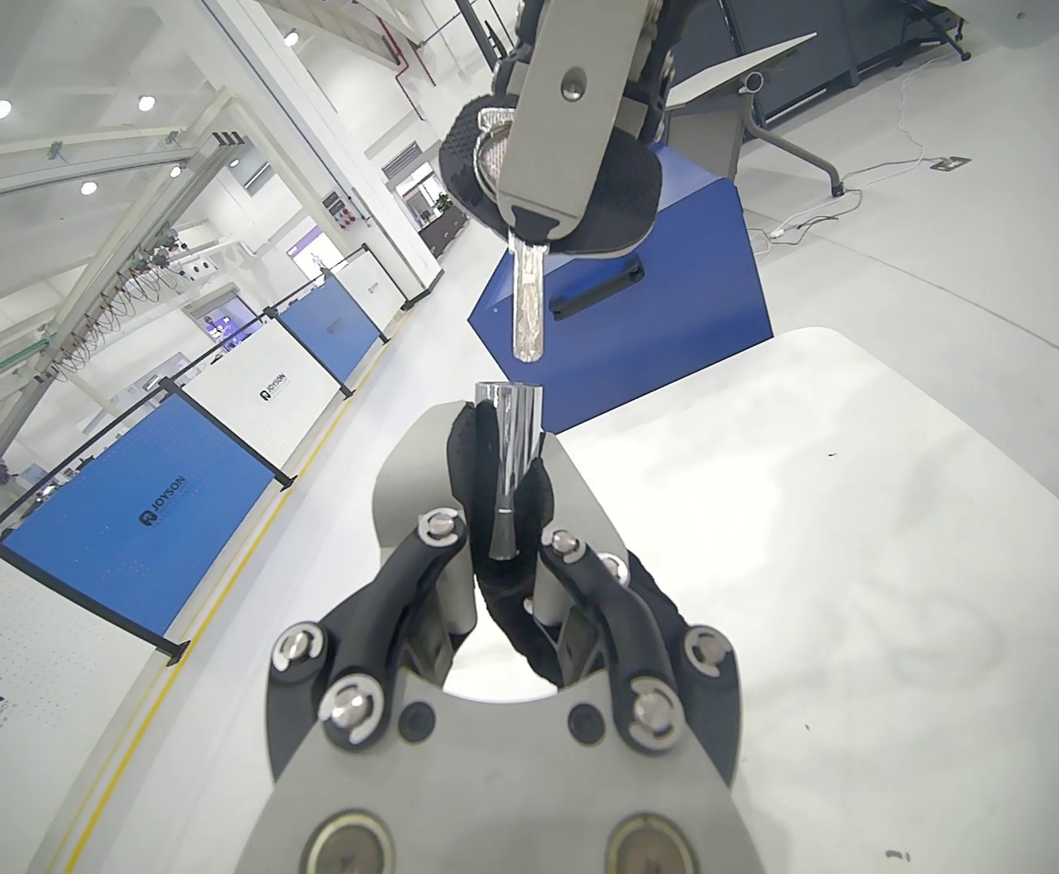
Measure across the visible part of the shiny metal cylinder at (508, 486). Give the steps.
Actual size ≈ 4.8 cm
Edges: (508, 382), (508, 559)
Apparent size = 559 − 382 = 177 px
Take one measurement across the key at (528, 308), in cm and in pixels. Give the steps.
Actual size ≈ 2.9 cm
Edges: (528, 243), (528, 362)
Apparent size = 362 − 243 = 119 px
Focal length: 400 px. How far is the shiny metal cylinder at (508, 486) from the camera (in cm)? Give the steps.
Depth = focal length × actual size ÷ apparent size = 400 × 4.8 ÷ 177 = 10.8 cm
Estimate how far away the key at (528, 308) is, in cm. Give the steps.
Depth = focal length × actual size ÷ apparent size = 400 × 2.9 ÷ 119 = 9.7 cm
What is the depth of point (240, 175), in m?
4.89
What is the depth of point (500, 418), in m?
0.11
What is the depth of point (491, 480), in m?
0.11
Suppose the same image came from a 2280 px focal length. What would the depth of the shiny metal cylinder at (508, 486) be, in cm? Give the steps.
Depth = focal length × actual size ÷ apparent size = 2280 × 4.8 ÷ 177 = 61.8 cm
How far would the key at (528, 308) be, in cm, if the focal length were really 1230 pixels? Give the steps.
Depth = focal length × actual size ÷ apparent size = 1230 × 2.9 ÷ 119 = 30.0 cm
